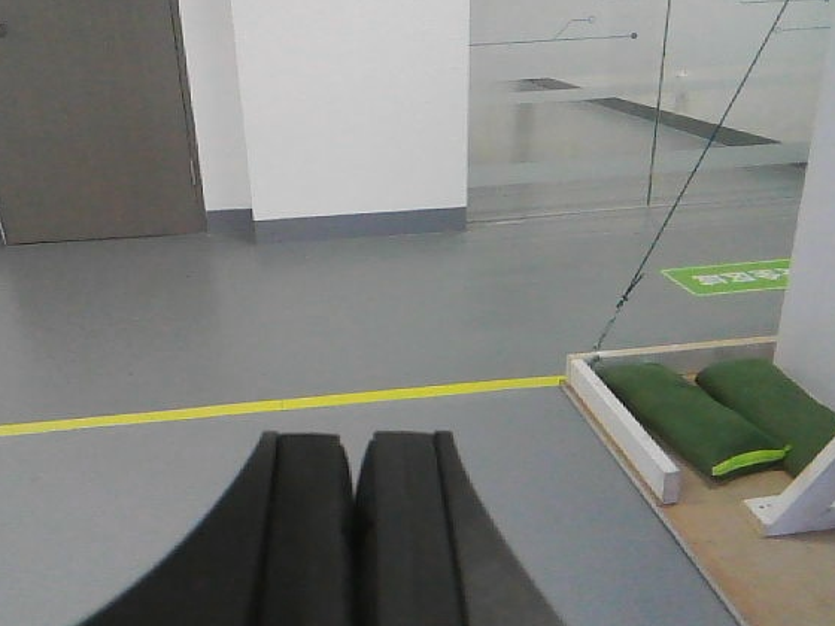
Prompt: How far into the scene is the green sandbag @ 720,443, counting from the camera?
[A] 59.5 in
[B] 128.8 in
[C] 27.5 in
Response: [A] 59.5 in

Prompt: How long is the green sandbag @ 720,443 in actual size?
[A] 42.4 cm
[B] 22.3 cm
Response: [A] 42.4 cm

